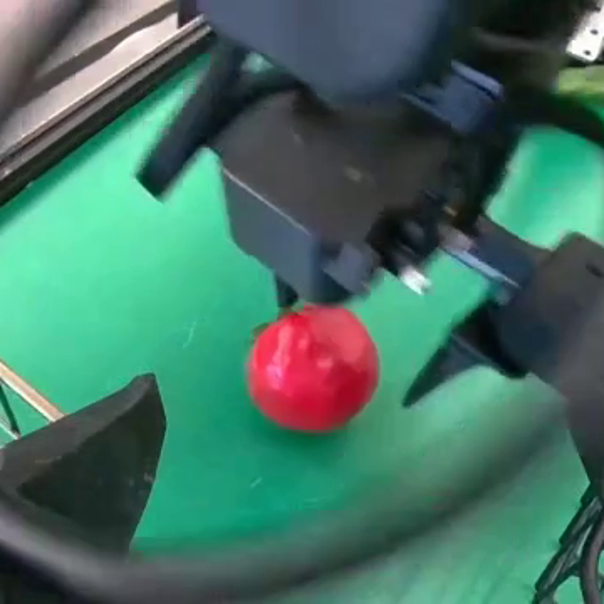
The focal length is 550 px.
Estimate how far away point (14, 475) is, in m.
0.066
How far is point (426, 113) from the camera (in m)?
0.156
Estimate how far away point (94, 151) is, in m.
0.405
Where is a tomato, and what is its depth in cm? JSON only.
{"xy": [312, 369], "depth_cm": 25.9}
